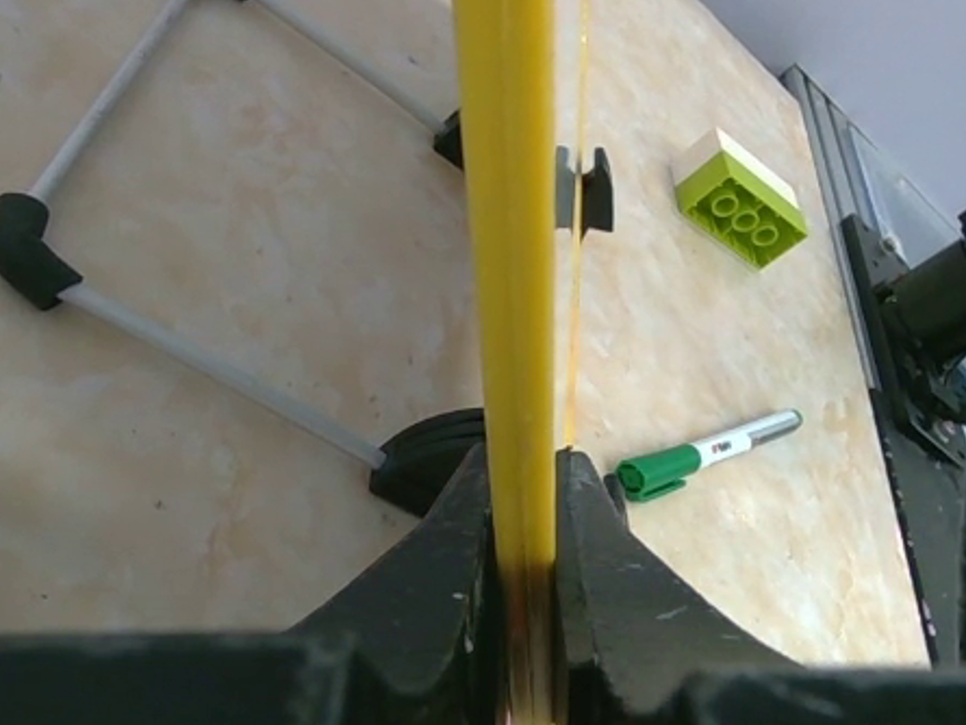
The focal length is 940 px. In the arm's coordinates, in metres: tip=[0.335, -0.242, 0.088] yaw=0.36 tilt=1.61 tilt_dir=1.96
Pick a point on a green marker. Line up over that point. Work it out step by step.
Green marker: at (654, 474)
Where the gripper would land: (292, 649)
Offset right in the picture ≈ 0.112 m
Offset up in the picture ≈ 0.093 m
Picture right, in the arm's axes = (cos(yaw), sin(yaw)) = (cos(0.36), sin(0.36)) = (0.936, 0.352)
Picture up, in the arm's axes = (-sin(yaw), cos(yaw)) = (-0.352, 0.936)
Move = offset right · picture right + offset up · picture up = 0.112 · (0.936, 0.352) + 0.093 · (-0.352, 0.936) = (0.072, 0.126) m
Target = tip + move = (0.335, -0.242) + (0.072, 0.126) = (0.407, -0.116) m
Distance to move = √(0.072² + 0.126²) = 0.145 m
Lined up before the move (within 0.02 m)? 0.145 ≥ 0.02, so no
